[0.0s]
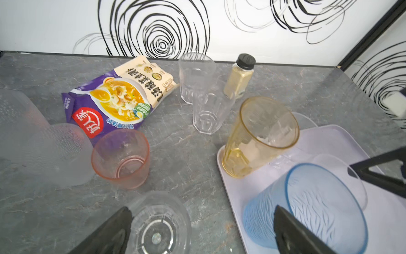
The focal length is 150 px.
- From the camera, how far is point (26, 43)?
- From where the picture was taken, point (26, 43) is about 41.1 cm away.
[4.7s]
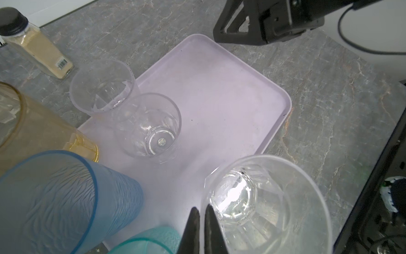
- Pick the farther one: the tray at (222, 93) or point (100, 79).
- In terms of distance to the camera, between the tray at (222, 93) and point (100, 79) the larger belongs to the tray at (222, 93).
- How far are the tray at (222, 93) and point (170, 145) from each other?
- Measured point to point, the tray at (222, 93) and point (170, 145) are 14.1 cm apart.
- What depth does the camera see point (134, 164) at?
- Relative to the camera, point (134, 164) sits at a depth of 26.0 cm.
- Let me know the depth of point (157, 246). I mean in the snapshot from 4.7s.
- Point (157, 246) is at a depth of 12.7 cm.
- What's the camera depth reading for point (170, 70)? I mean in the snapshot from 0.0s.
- The estimated depth of point (170, 70) from the camera is 44.8 cm.
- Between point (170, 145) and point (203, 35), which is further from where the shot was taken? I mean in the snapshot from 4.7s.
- Comparing point (170, 145) and point (203, 35), the more distant object is point (203, 35).
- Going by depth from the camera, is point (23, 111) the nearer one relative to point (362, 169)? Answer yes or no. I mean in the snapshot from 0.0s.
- Yes
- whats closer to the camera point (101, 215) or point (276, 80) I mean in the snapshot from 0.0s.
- Of point (276, 80) and point (101, 215), the one nearer the lens is point (101, 215).
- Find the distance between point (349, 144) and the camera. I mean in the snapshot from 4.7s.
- The camera sees point (349, 144) at a depth of 29.0 cm.
